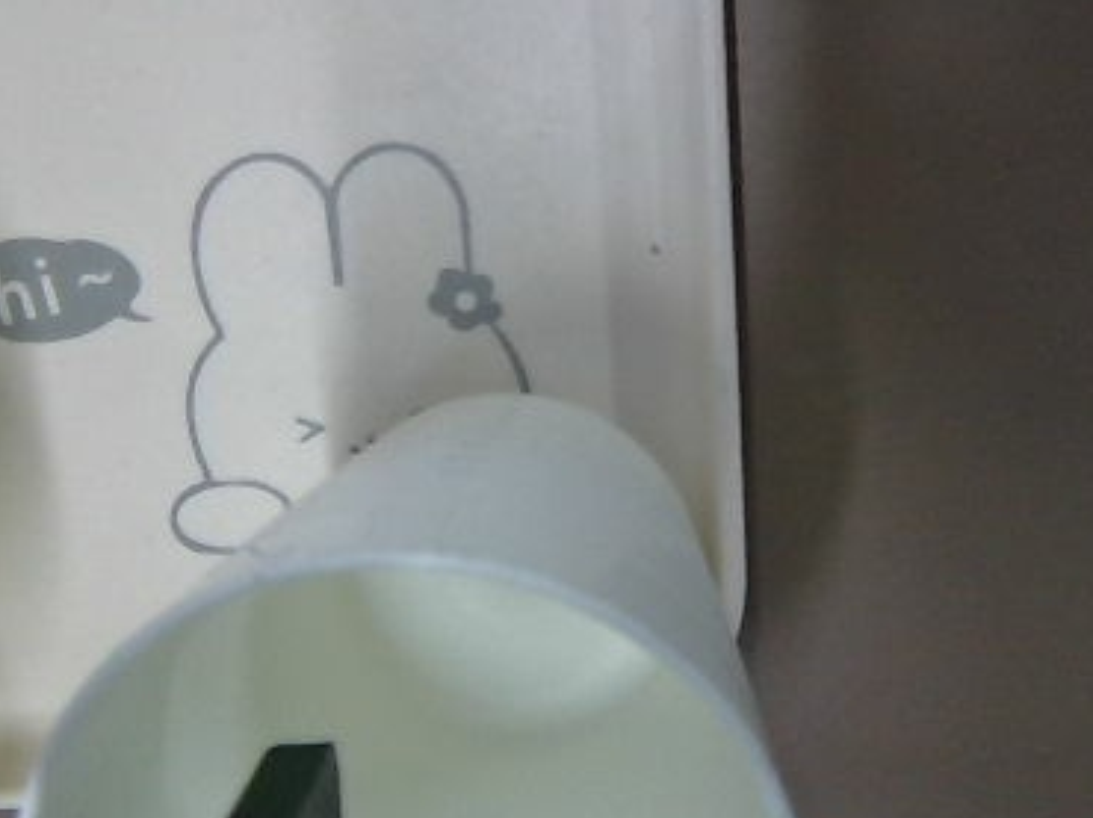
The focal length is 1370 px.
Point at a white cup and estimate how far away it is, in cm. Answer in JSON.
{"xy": [488, 612], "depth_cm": 21.7}
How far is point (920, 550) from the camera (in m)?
0.214
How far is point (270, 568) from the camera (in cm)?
13.3
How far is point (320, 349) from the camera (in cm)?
20.7
